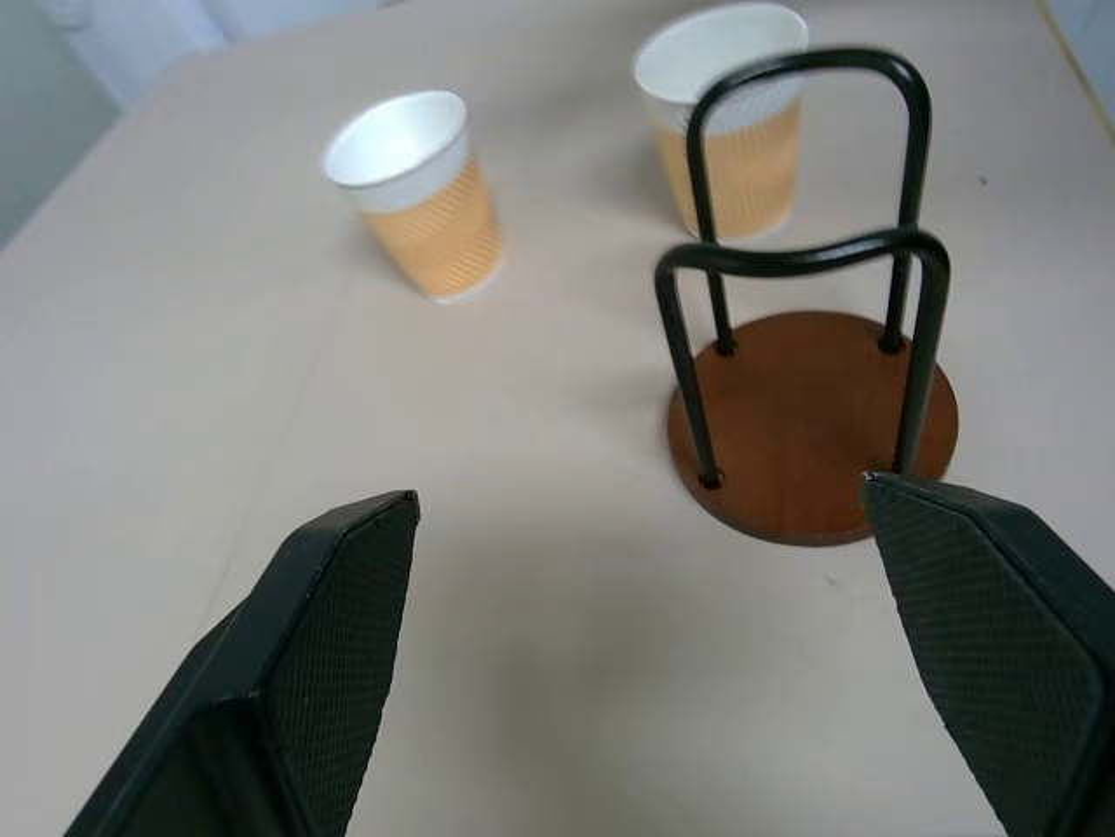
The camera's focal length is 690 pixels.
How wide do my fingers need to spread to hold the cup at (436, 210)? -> About 6.2cm across.
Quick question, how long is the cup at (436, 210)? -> close to 10.0cm
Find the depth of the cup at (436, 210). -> The cup at (436, 210) sits about 33.4cm away.
